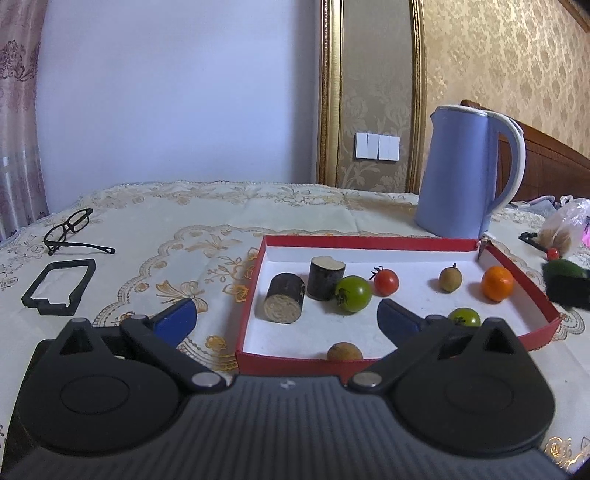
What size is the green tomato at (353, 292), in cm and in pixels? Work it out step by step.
True span ≈ 3.3 cm
Edges: (343, 308), (363, 278)
Span in the image = sqrt((363 - 343)^2 + (308 - 278)^2) = 36 px
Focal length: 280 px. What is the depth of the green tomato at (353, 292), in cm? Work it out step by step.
Distance from the camera = focal length * true span / span in the image = 280 * 3.3 / 36 = 25.7 cm
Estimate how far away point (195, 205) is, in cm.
54.8
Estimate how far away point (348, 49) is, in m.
0.779
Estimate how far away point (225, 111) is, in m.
0.908
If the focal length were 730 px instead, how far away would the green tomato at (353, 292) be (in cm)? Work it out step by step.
Distance from the camera = focal length * true span / span in the image = 730 * 3.3 / 36 = 66.9 cm
